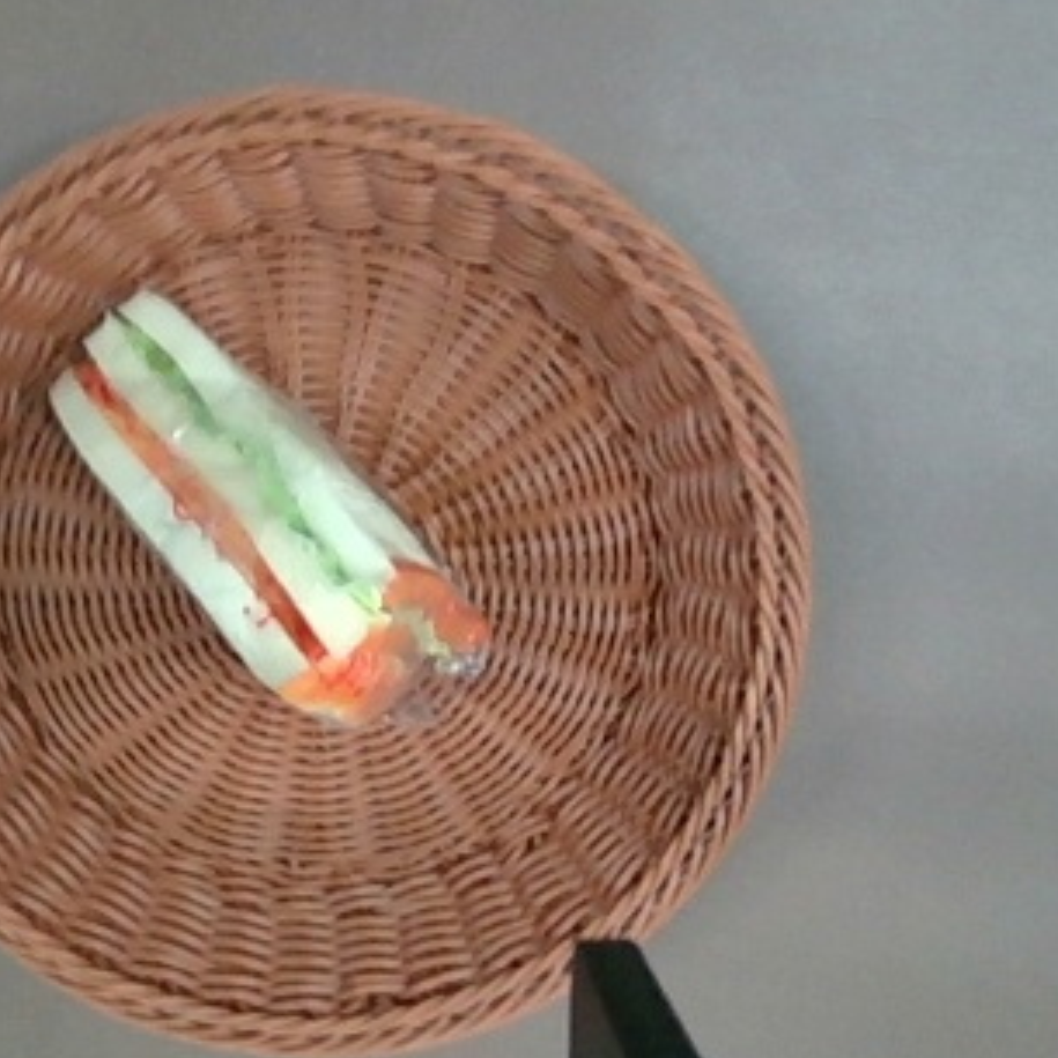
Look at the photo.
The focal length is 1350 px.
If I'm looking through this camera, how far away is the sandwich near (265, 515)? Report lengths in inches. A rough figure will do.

About 14 in.

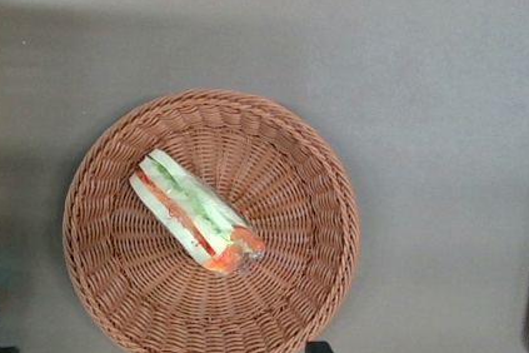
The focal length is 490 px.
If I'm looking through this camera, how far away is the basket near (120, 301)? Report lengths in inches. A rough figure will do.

About 20 in.

